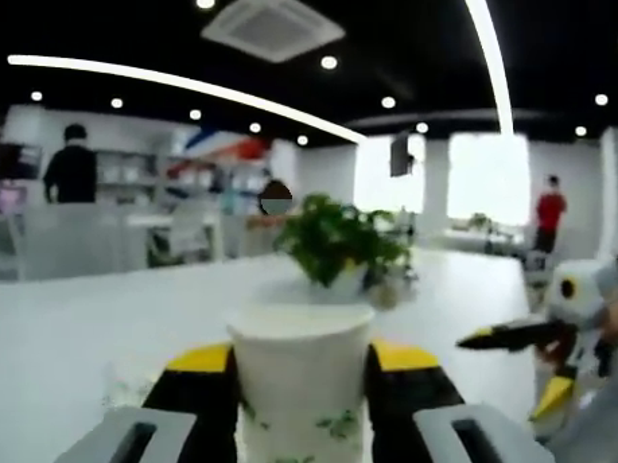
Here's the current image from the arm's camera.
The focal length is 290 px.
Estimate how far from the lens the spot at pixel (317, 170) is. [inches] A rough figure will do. The spot at pixel (317, 170) sits about 260 in away.
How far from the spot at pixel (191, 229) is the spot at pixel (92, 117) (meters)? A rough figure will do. My estimate is 3.32 m.
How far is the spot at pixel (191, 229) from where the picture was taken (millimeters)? The depth is 2566 mm.
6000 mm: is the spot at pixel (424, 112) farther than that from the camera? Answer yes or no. no
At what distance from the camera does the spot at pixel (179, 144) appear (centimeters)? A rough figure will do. Estimated at 496 cm.
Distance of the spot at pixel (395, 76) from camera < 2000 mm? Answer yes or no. no
